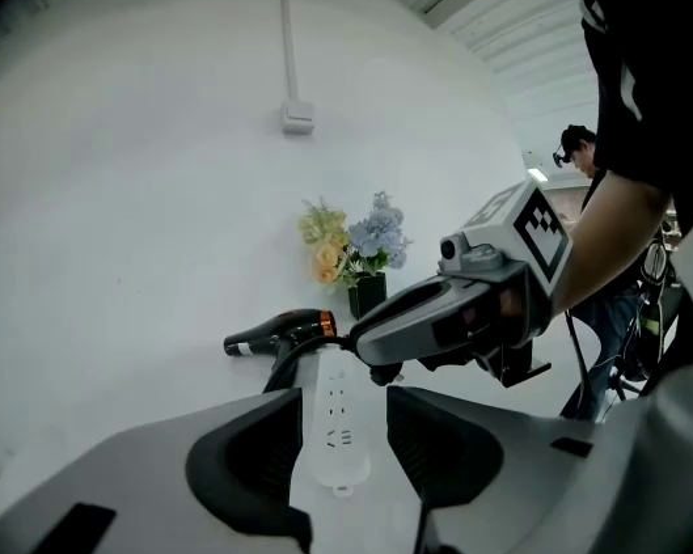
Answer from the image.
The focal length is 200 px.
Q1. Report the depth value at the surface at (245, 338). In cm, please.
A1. 37 cm

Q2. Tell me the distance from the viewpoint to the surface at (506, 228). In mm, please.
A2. 117 mm

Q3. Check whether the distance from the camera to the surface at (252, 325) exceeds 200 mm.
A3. Yes

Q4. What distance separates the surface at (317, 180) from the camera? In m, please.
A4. 0.54 m

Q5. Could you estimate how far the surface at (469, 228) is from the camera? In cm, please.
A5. 16 cm

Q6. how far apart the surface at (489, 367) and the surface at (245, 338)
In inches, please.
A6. 16 in

